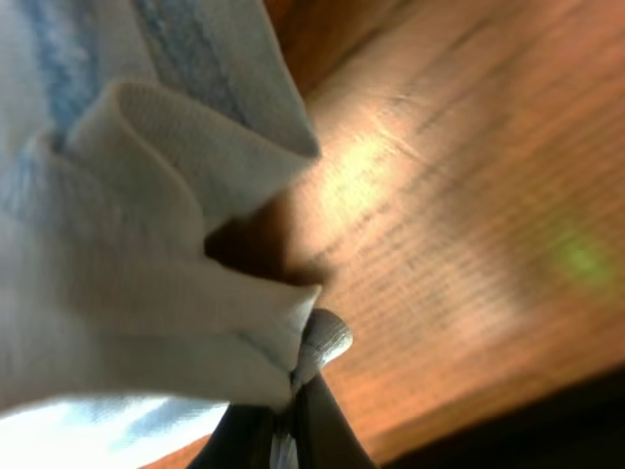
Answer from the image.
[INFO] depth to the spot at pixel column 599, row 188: 9.2 cm
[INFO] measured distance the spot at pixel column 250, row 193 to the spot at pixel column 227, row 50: 2.6 cm
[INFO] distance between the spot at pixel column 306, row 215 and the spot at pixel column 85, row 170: 4.2 cm
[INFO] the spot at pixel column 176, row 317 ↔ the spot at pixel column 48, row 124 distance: 4.3 cm
